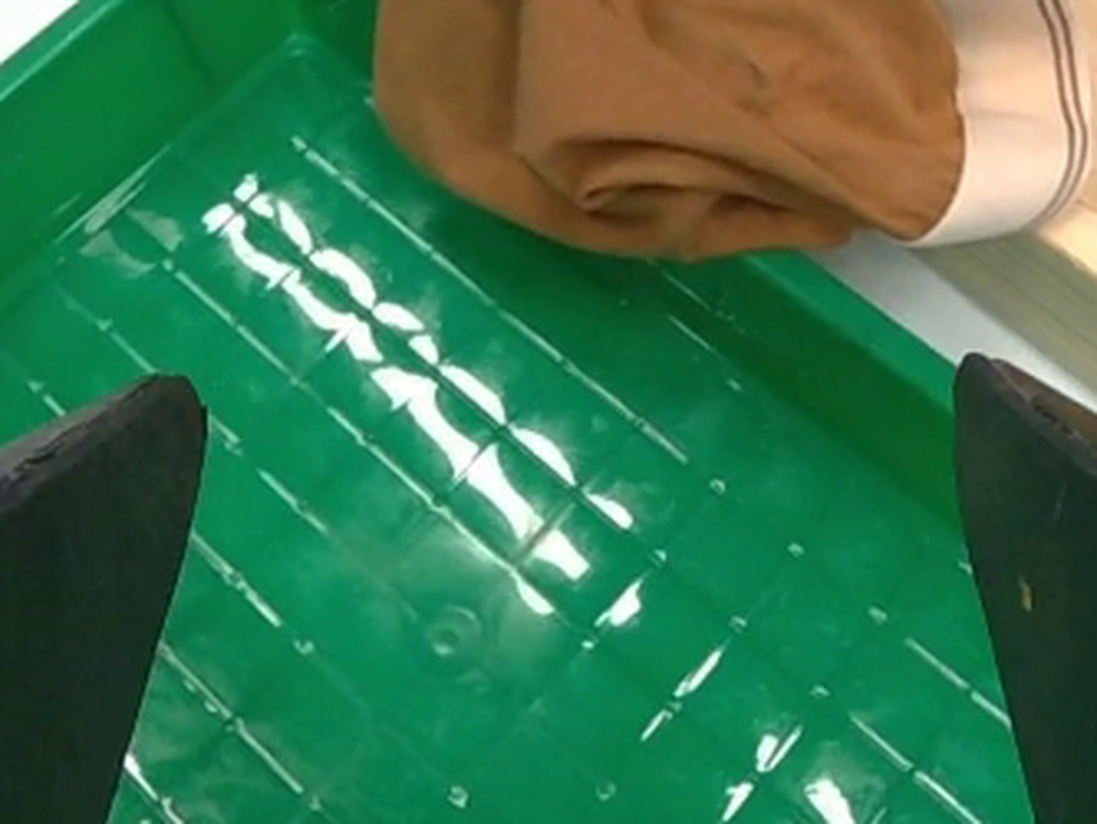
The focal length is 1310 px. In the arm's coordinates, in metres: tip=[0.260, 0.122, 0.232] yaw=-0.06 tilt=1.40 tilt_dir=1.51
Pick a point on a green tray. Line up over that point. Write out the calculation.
Green tray: pixel (571, 687)
Spot straight below the gripper: (591, 713)
Gap right in the image ≈ -0.005 m
Gap up in the image ≈ 0.007 m
Image right, in the arm's axes = (cos(yaw), sin(yaw)) = (cos(-0.06), sin(-0.06)) = (0.998, -0.060)
Image up, in the arm's axes = (-sin(yaw), cos(yaw)) = (0.060, 0.998)
Move = gap right * image right + gap up * image up = -0.005 * (0.998, -0.060) + 0.007 * (0.060, 0.998) = (-0.005, 0.007) m
Goal = tip + move = (0.260, 0.122) + (-0.005, 0.007) = (0.255, 0.129) m
Length of the move = sqrt((-0.005)^2 + 0.007^2) = 0.009 m
Lined up already (within 0.02 m)? 0.009 < 0.02, so yes
